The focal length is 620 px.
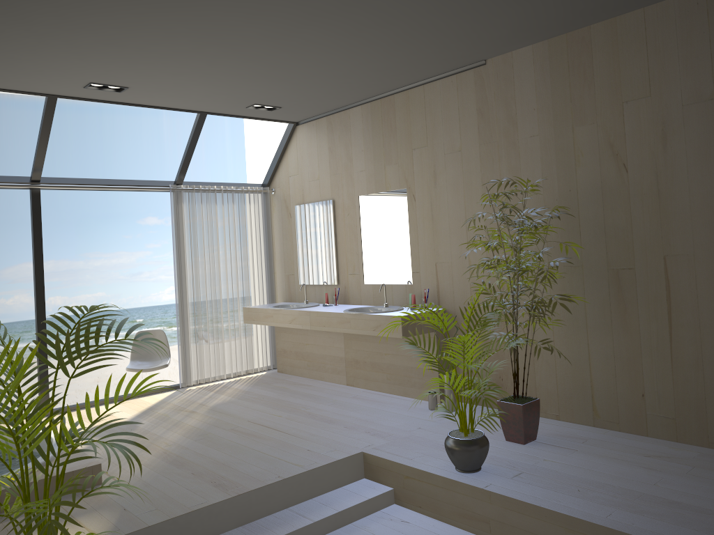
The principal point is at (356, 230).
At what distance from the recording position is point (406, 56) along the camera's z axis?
15.2 ft

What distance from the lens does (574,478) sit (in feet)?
11.1

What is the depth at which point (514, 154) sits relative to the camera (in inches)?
185

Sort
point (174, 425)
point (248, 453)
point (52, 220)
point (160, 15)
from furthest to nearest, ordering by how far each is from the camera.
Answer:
point (52, 220), point (174, 425), point (248, 453), point (160, 15)

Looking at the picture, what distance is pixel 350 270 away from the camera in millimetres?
6159

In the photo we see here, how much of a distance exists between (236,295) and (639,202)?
4.27m

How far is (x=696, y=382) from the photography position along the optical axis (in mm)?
3757

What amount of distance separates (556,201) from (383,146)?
1868 millimetres

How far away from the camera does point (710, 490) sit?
3116 mm

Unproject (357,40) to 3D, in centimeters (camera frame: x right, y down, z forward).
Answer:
(0, -131, 424)

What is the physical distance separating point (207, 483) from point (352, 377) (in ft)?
8.16

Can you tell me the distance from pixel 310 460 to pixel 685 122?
10.3ft

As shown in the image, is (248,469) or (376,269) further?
(376,269)

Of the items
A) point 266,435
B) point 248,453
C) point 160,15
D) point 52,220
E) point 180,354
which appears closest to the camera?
point 160,15

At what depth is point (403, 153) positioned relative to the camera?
5.57 metres

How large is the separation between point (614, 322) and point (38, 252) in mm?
4841

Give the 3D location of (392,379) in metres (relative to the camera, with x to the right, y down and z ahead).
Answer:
(0.32, 1.34, 5.55)

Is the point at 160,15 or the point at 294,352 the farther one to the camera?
the point at 294,352

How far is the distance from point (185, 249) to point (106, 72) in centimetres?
225

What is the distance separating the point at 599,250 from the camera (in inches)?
165

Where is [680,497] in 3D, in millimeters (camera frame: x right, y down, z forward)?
(1596, 1321, 3049)

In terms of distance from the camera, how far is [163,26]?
3782mm

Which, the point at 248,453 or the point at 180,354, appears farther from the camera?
the point at 180,354
